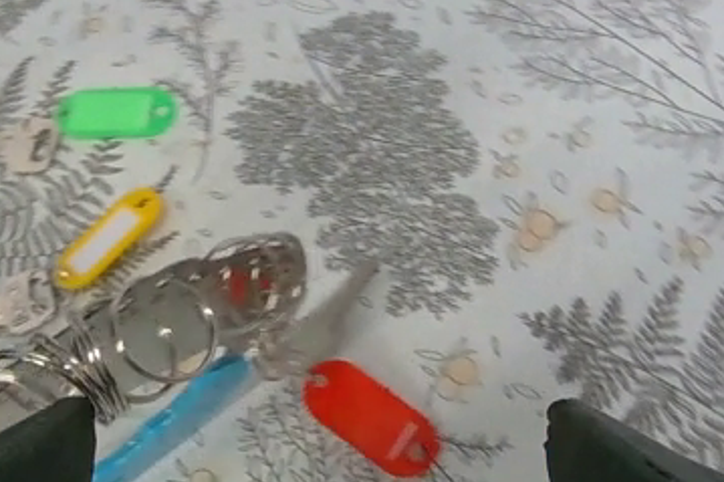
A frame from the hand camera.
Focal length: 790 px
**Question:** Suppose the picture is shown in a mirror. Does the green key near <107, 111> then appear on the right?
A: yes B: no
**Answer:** A: yes

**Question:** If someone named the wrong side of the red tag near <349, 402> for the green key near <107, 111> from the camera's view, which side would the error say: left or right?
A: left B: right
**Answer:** B: right

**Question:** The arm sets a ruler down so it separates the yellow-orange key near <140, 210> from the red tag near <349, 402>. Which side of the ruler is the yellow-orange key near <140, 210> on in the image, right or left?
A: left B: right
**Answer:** A: left

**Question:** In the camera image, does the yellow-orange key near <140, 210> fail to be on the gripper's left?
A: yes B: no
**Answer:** B: no

